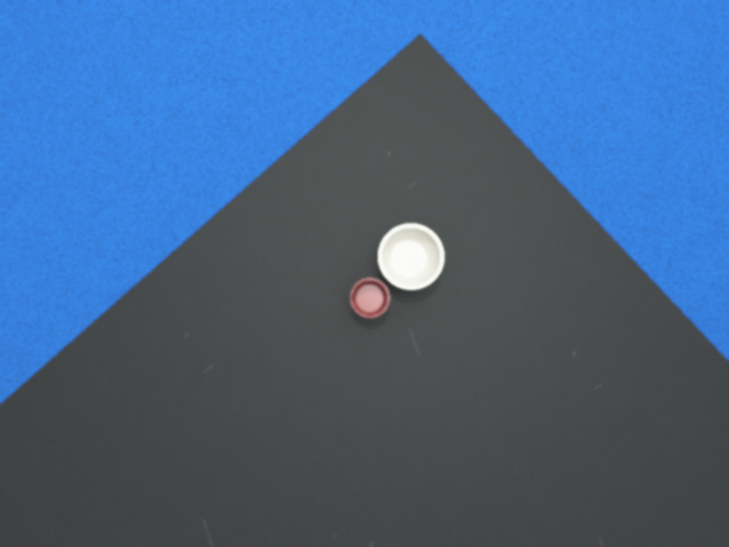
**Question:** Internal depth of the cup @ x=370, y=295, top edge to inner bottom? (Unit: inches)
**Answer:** approx. 1.3in

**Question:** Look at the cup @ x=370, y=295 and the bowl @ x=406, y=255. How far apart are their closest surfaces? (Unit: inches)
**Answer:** approx. 0.3in

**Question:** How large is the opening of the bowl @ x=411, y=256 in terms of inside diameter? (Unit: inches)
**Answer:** approx. 3.0in

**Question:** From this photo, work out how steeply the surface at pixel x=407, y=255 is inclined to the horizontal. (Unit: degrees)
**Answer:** approx. 0°

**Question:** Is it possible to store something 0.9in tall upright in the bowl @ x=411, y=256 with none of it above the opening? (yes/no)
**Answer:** yes

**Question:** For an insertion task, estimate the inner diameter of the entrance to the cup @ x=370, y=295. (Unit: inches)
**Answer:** approx. 1.8in

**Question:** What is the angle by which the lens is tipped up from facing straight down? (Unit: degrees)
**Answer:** approx. 4°

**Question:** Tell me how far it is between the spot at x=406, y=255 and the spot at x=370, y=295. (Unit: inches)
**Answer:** approx. 2.8in

